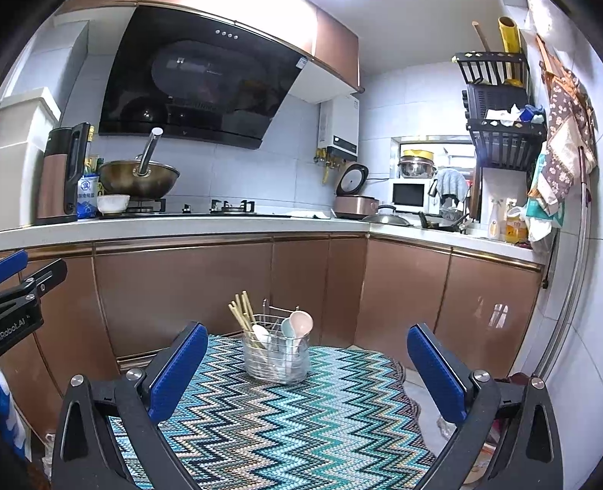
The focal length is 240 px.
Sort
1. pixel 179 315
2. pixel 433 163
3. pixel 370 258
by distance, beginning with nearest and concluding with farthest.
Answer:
pixel 179 315, pixel 370 258, pixel 433 163

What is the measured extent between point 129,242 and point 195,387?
377 millimetres

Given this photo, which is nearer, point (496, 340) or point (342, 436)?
point (342, 436)

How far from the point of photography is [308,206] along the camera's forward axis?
1.65 m

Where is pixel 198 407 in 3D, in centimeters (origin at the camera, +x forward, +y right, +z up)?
(34.4, -20.3, -31.0)

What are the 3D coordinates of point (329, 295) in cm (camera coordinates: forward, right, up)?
(105.5, 12.9, -23.2)

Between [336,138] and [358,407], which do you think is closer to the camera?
[358,407]

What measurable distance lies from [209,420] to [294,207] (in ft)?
4.55

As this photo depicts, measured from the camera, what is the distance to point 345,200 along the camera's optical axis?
162.3cm

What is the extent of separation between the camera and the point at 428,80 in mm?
1316

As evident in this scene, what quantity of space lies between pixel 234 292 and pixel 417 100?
1.84 metres

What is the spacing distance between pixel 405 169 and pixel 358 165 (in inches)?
13.87

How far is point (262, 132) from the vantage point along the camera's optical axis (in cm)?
119.3

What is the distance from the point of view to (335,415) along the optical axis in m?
0.36

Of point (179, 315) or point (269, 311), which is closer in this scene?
point (179, 315)

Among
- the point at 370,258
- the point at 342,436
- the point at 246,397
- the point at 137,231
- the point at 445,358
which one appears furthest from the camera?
the point at 370,258

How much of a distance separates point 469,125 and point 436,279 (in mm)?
716

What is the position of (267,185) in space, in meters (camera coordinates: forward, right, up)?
(1.403, -0.206, 0.362)

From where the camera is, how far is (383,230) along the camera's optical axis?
112.8 cm

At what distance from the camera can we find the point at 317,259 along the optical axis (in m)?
0.96

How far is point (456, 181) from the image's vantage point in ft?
3.68

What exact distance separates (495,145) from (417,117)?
82.3 centimetres

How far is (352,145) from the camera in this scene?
1673mm
